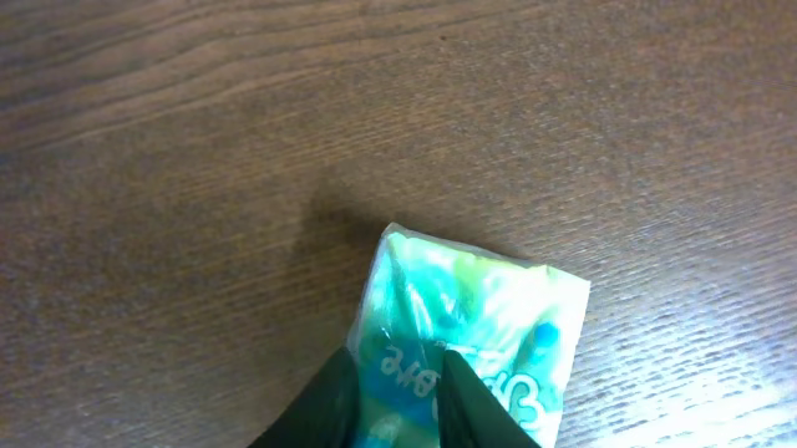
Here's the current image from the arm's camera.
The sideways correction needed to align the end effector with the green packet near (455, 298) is 14 millimetres to the right.
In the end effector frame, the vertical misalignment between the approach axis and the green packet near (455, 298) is 17 millimetres up.
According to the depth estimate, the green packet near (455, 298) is 93 millimetres from the camera.
